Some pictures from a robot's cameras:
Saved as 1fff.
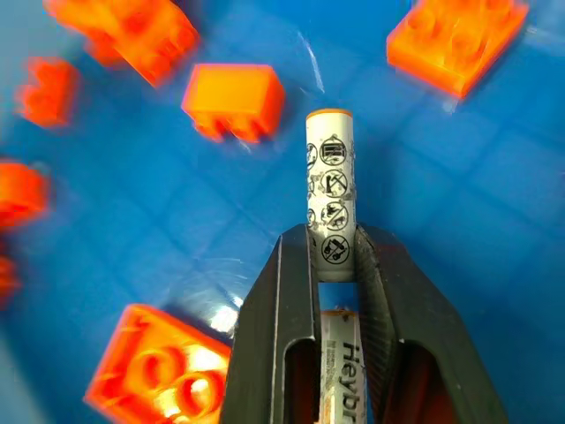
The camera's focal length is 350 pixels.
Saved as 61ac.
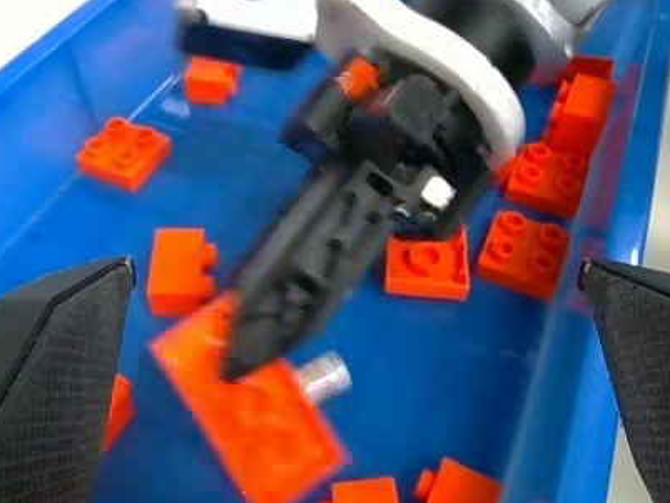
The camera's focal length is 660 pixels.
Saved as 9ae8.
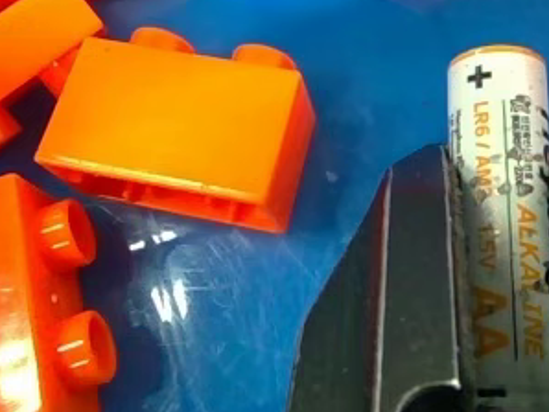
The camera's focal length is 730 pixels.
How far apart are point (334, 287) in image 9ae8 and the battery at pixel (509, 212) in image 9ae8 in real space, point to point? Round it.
Around 3 cm.
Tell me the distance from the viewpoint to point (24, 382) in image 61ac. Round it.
Around 6 cm.
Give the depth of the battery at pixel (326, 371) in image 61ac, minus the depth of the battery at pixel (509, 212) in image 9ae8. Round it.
12 cm.
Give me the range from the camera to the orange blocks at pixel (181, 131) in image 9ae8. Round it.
Around 11 cm.
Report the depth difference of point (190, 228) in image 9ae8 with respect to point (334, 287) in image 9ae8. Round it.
Around 5 cm.
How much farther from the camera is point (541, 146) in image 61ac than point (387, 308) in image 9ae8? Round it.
22 cm.
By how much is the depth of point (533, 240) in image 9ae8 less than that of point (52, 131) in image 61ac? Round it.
17 cm.
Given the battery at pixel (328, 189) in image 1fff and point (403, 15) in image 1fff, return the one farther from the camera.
Point (403, 15) in image 1fff.
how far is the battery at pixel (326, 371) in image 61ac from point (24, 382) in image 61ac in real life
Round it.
Around 15 cm.
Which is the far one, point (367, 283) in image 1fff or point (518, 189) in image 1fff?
Point (518, 189) in image 1fff.
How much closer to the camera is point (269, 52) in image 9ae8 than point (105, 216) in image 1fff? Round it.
4 cm.
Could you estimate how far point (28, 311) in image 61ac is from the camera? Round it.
Around 7 cm.
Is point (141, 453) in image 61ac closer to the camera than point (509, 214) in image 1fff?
Nope.
